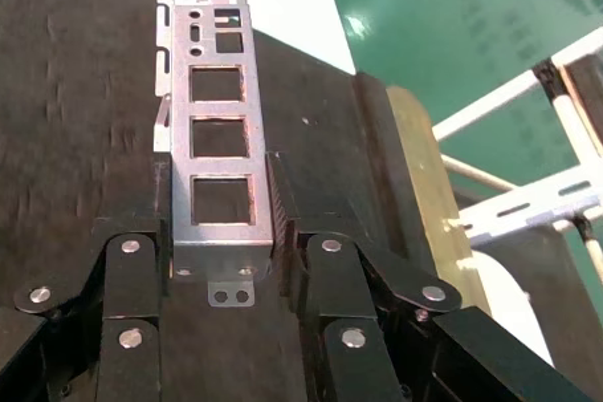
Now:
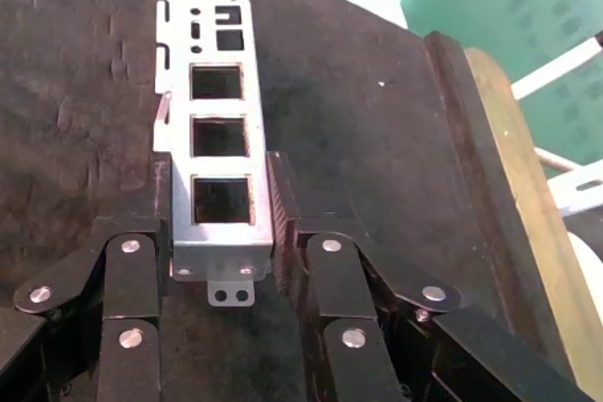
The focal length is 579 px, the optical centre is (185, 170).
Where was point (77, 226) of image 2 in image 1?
[6, 253]
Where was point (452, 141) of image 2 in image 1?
[371, 173]
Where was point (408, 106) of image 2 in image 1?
[331, 141]
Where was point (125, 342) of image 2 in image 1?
on the gripper
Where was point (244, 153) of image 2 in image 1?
moved
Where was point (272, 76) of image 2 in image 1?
hidden
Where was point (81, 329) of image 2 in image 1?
on the gripper
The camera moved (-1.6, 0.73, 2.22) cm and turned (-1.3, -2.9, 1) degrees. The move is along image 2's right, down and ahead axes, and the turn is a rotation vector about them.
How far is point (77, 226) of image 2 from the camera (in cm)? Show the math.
Match in image 1: (6, 253)
Lens distortion: small
With the camera's turn undone = (6, 253) rotated by (1.3, 2.9, -1) degrees = (39, 241)
Shift in x = 39 - 77 = -38 px
Pixels from centre = 39 - 185 = -146 px
Depth = (focal length * move right - pixels from centre * move ahead) / shift = (579 * (-1.6) - (-146) * 2.22) / (-38) = (-926.4 - (-324.12)) / (-38) = -602.28 / (-38) = 15.8 cm
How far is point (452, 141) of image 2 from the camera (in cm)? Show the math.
Match in image 1: (371, 173)
Lens distortion: small
With the camera's turn undone = (371, 173) rotated by (1.3, 2.9, -1) degrees = (404, 156)
Shift in x = 404 - 452 = -48 px
Pixels from centre = 404 - 185 = 219 px
Depth = (focal length * move right - pixels from centre * move ahead) / shift = (579 * (-1.6) - 219 * 2.22) / (-48) = (-926.4 - 486.18) / (-48) = -1412.58 / (-48) = 29.4 cm
